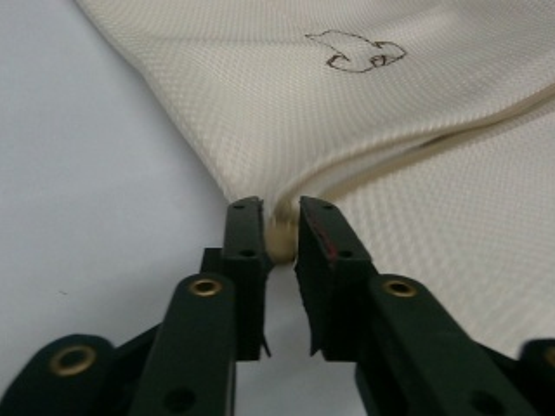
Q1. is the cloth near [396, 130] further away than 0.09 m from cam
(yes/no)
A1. yes

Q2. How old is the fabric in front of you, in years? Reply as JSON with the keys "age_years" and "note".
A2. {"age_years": null, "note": "The photo can't show how old the fabric is."}

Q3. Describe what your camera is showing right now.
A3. A dark gripper is at the edge of a folded, cream-coloured textured cloth with a small dark outline drawing on it, lying on a pale surface.

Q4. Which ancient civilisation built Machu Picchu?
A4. The Inca.

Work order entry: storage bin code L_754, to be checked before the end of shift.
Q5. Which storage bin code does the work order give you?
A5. The work order gives the storage bin code L_754.

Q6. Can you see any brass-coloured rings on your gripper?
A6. Yes, there are some.

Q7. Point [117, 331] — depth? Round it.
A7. The distance from the camera to point [117, 331] comes out to 0.12 m.

